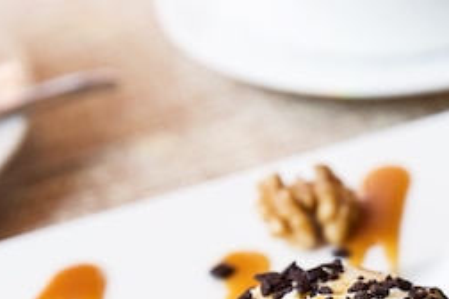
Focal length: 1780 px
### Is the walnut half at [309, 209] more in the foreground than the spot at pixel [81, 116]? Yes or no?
yes

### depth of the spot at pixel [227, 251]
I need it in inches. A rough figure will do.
13 inches

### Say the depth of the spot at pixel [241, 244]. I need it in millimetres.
328 millimetres

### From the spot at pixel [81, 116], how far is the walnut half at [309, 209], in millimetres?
100 millimetres

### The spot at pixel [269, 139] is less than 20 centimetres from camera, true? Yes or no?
no

